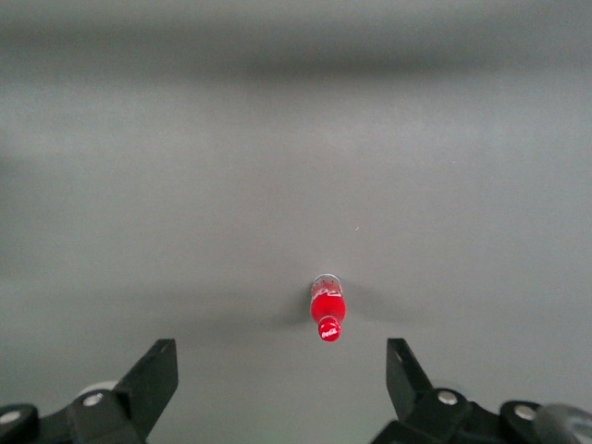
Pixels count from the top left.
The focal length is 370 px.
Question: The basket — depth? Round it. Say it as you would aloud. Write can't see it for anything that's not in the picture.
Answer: can't see it

Question: Is a bottle visible? (Y/N)
Answer: Y.

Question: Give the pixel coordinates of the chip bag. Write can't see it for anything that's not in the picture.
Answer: can't see it

